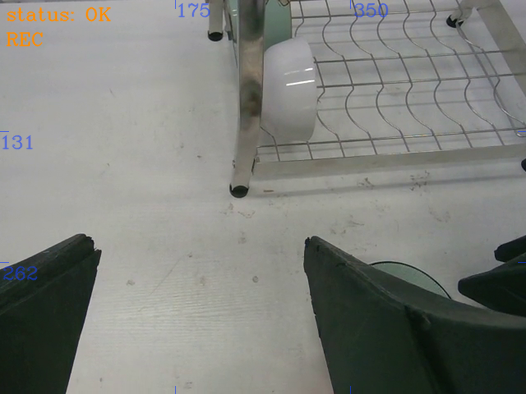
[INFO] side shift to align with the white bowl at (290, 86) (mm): 80 to the right
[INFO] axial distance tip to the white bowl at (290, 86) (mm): 220
